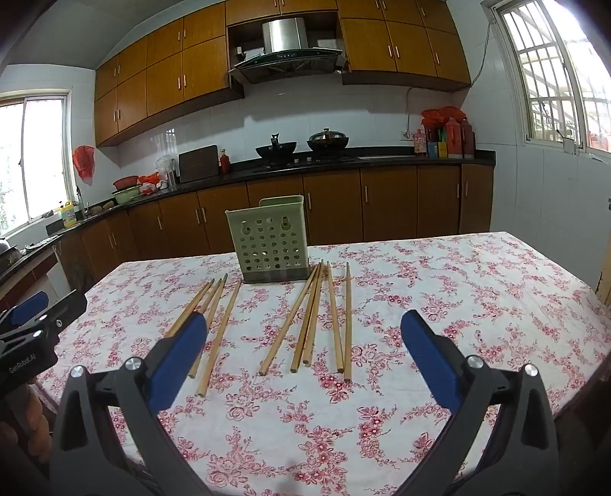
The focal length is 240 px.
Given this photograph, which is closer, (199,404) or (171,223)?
(199,404)

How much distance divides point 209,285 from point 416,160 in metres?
1.520

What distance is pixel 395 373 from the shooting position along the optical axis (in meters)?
0.214

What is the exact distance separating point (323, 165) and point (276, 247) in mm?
1207

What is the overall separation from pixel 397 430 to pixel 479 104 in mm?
2250

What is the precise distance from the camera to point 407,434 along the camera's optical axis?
0.476 ft

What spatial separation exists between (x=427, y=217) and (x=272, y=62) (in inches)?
62.98

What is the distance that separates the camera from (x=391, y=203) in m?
1.521

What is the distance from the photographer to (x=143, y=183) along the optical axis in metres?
1.877

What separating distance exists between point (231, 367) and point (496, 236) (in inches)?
27.50

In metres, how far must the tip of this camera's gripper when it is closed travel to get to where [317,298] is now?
0.236

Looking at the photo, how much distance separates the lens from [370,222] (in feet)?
5.191

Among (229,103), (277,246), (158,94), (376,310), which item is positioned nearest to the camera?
(376,310)

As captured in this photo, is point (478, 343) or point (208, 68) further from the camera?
point (208, 68)

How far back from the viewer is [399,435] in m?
0.146

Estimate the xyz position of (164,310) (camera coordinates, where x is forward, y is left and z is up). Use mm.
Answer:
(364, 257, -112)

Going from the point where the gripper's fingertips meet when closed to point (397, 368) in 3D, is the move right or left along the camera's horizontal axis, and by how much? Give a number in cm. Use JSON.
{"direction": "right", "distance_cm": 10.1}

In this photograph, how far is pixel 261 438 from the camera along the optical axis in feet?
0.528

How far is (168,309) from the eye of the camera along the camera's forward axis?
0.366m

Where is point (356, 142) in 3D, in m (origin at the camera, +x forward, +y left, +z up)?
(1.871, -0.453, 0.933)

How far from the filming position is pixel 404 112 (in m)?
1.732

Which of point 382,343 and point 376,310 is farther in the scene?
point 376,310

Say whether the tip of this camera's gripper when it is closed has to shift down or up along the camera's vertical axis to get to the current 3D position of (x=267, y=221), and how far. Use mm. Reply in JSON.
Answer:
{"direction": "up", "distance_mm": 83}

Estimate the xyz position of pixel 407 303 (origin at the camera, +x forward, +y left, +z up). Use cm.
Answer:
(31.8, -15.2, -8.1)

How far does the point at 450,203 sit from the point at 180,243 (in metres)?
2.098

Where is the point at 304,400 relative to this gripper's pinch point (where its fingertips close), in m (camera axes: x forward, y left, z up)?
(0.071, 0.001, -0.116)

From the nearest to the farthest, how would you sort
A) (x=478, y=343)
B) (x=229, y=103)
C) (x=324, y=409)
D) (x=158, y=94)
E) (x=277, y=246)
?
(x=324, y=409), (x=478, y=343), (x=277, y=246), (x=158, y=94), (x=229, y=103)
